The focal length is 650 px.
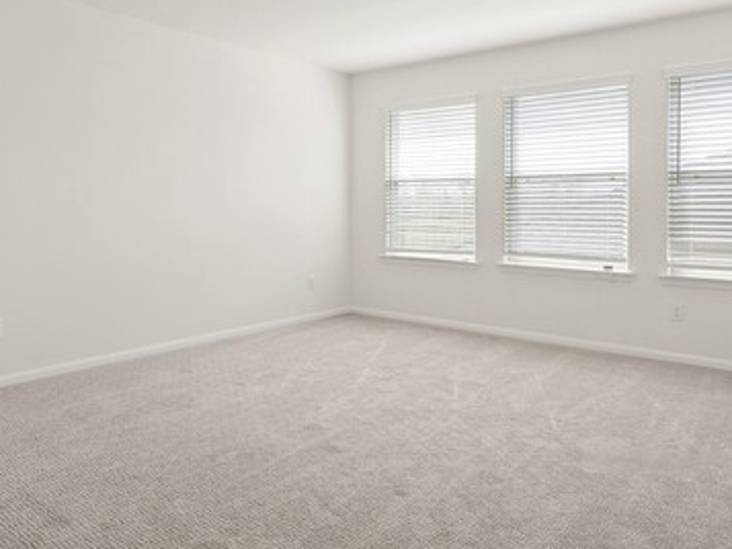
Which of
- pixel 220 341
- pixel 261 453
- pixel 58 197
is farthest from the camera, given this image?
pixel 220 341

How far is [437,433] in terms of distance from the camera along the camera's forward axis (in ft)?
10.9

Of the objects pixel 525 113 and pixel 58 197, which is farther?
pixel 525 113

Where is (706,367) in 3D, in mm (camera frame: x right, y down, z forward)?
(2373, 643, 4582)

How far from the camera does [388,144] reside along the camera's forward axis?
20.9 ft

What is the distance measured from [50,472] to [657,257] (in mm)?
4134

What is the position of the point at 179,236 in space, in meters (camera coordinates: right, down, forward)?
(-1.48, -0.31, 5.11)

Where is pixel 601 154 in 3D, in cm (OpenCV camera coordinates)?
(186, -95, 505)

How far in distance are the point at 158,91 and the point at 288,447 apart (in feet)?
10.0

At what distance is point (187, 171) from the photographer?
5.12 m

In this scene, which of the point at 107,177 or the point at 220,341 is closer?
the point at 107,177

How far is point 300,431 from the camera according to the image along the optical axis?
11.0 feet

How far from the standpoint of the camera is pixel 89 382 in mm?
4211

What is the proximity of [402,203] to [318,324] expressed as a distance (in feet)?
4.73

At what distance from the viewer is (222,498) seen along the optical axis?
2.60 meters

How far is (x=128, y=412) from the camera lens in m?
3.62

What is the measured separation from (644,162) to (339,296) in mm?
3194

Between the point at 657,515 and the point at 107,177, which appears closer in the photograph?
the point at 657,515

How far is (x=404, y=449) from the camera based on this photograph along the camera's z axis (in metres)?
3.11

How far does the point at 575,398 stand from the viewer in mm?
3889

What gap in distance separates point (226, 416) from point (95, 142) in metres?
2.25

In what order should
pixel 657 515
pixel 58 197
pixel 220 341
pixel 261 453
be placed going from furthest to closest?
1. pixel 220 341
2. pixel 58 197
3. pixel 261 453
4. pixel 657 515

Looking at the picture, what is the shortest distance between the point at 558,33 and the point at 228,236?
3162 mm
